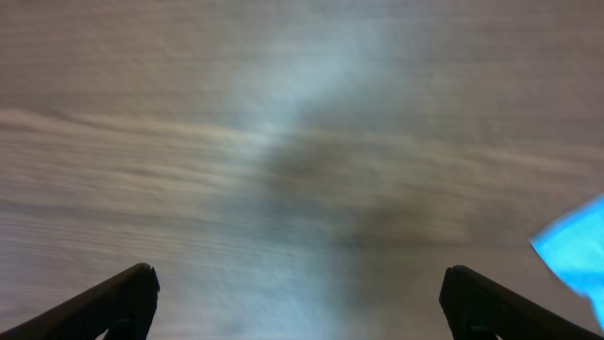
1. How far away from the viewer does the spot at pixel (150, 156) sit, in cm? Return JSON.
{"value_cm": 22.7}
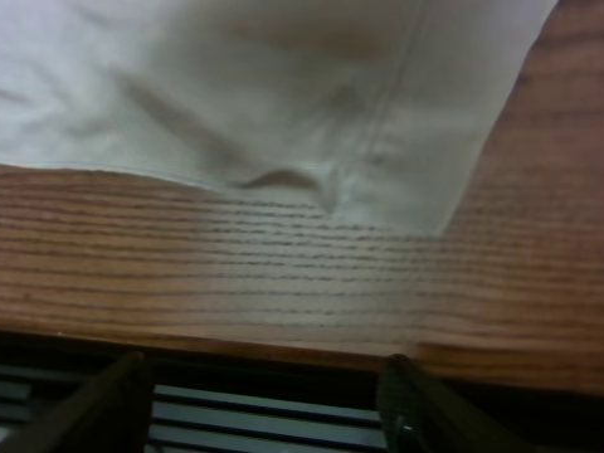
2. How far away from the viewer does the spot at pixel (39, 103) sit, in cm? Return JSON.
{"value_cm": 12.5}
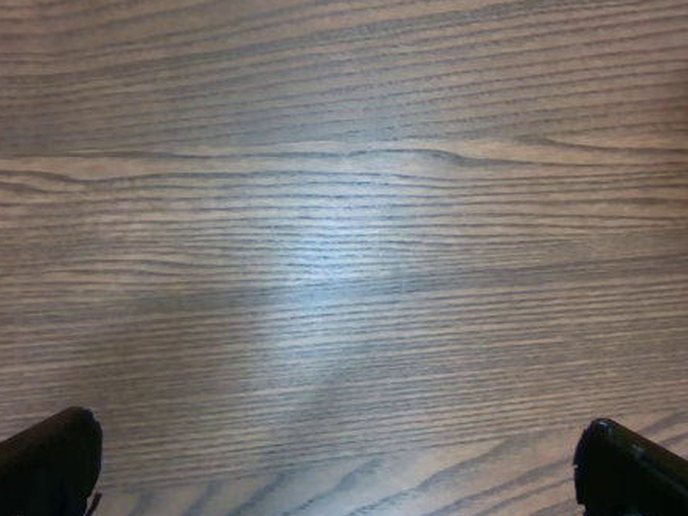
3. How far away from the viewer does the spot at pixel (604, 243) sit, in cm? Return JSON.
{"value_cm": 28.8}
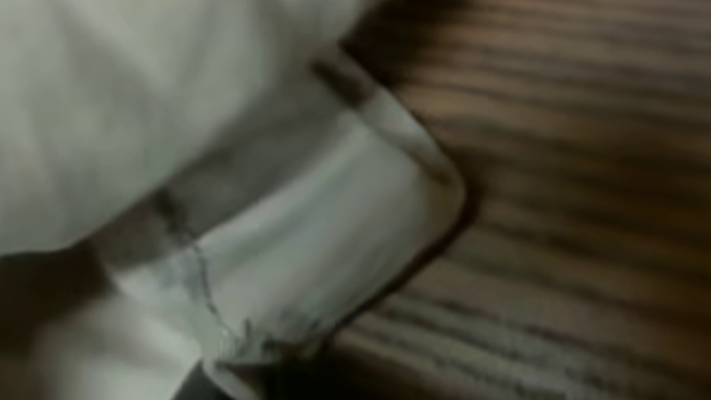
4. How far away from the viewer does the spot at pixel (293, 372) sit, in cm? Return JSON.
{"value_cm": 8.7}
